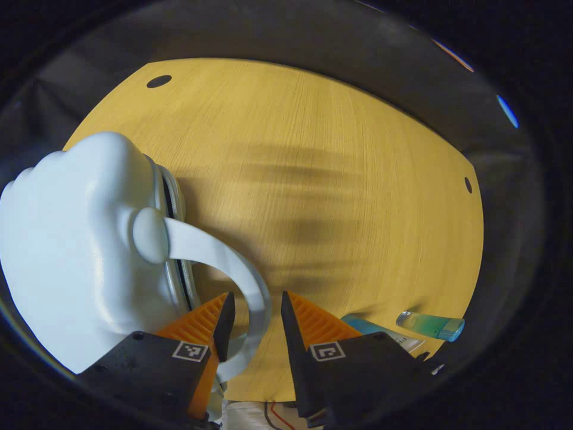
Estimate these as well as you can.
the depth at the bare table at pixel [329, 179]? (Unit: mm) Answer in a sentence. Seen from the camera, the bare table at pixel [329, 179] lies at a depth of 240 millimeters.
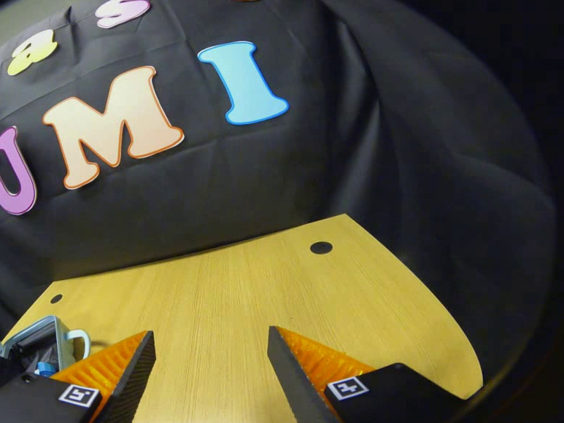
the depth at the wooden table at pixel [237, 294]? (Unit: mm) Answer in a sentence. Seen from the camera, the wooden table at pixel [237, 294] lies at a depth of 454 millimeters.
